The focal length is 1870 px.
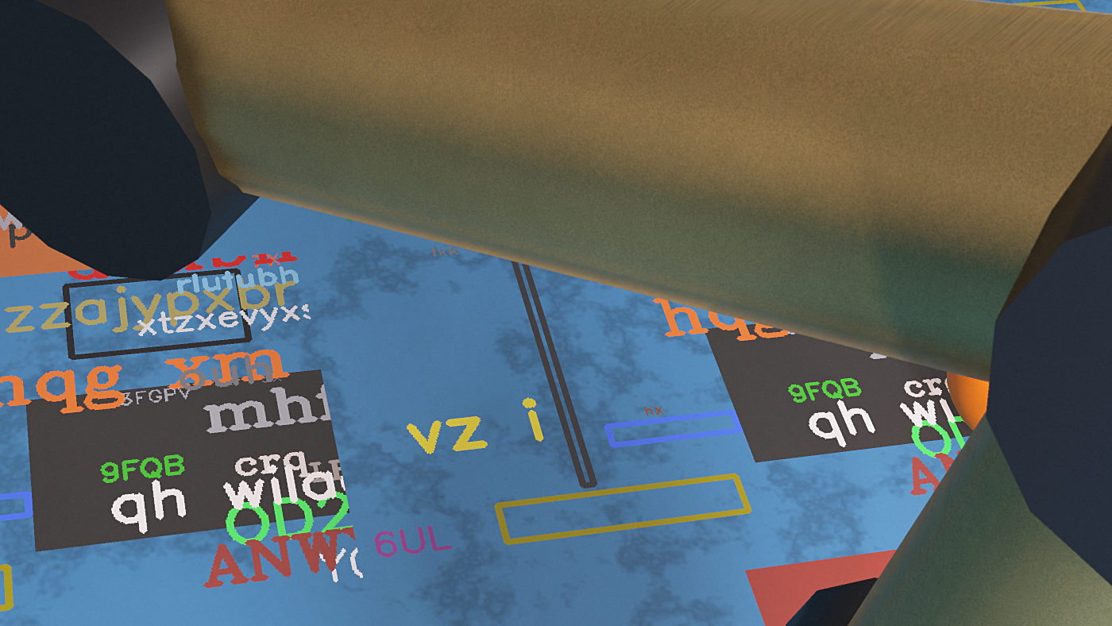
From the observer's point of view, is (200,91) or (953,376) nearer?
(200,91)

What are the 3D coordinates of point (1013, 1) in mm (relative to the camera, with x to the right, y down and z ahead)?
(256, -175, 1048)

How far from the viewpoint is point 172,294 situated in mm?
826

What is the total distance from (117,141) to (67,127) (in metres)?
0.018

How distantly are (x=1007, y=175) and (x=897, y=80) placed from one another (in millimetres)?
33

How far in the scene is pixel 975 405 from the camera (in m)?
0.790

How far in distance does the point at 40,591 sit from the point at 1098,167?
513mm

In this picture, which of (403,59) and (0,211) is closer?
(403,59)

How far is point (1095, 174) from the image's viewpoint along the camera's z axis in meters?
0.308

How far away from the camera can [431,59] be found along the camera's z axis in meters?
0.441

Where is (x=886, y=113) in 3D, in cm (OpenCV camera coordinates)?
(6.3, -3.8, 35.7)

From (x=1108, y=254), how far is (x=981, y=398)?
1.656ft

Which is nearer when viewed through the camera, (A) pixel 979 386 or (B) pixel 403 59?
(B) pixel 403 59

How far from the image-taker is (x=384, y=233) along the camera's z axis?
0.867 metres

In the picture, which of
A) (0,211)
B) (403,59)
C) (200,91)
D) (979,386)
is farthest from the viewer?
(0,211)

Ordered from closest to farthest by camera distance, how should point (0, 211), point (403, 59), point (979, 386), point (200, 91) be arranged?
point (403, 59) < point (200, 91) < point (979, 386) < point (0, 211)

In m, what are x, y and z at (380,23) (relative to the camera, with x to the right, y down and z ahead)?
(-0.043, -0.071, 0.456)

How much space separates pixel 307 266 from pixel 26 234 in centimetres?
12.7

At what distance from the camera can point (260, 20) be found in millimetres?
485

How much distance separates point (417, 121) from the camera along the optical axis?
17.45 inches

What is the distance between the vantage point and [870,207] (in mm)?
358

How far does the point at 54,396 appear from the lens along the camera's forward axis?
78.0 cm

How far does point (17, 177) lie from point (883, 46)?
0.296 m
